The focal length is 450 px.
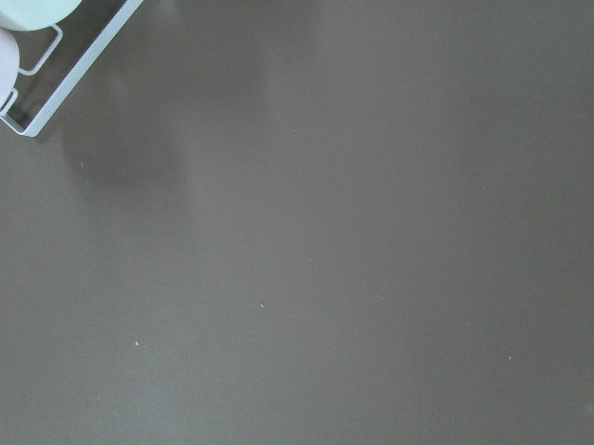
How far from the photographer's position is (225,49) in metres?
0.35

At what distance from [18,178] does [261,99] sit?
0.21 m

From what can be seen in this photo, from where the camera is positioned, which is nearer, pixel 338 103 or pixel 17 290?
pixel 338 103

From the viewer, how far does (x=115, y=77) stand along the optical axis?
361mm

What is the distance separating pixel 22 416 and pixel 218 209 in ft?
0.82

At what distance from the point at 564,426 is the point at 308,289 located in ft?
0.73

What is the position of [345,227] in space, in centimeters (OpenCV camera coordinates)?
(3.8, 0.4, 34.9)

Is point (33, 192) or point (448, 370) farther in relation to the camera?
point (33, 192)

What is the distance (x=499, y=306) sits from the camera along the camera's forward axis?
340 mm

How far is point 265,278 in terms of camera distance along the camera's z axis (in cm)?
35.6

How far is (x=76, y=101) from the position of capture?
14.36 inches

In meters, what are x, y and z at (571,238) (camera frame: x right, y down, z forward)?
(0.206, 0.012, 0.333)

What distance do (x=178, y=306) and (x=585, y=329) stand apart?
1.040 feet

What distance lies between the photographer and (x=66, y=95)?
0.36 metres

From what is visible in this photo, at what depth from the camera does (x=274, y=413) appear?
360 millimetres

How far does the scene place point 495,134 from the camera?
0.34m

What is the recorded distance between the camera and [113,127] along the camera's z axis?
0.36 meters

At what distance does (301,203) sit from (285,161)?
3.6 centimetres

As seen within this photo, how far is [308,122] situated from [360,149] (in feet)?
0.15

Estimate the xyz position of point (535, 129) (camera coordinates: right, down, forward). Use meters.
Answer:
(0.178, -0.070, 0.332)

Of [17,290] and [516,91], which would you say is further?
[17,290]
